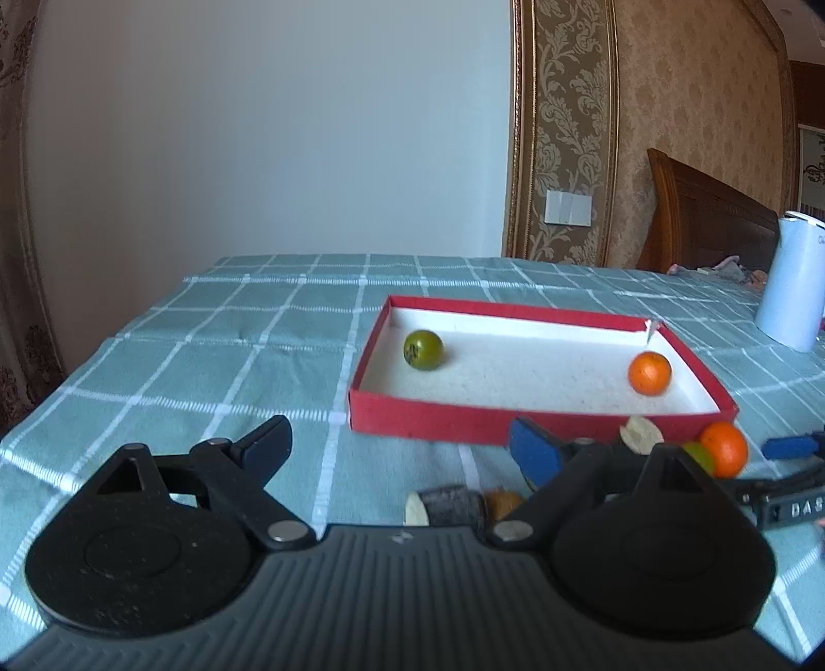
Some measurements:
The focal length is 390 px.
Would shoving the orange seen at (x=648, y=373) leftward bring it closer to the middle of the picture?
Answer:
yes
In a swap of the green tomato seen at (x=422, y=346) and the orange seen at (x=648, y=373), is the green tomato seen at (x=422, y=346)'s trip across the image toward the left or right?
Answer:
right
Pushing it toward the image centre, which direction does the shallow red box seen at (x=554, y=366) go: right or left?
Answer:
left
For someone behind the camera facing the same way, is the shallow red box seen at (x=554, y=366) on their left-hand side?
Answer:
no
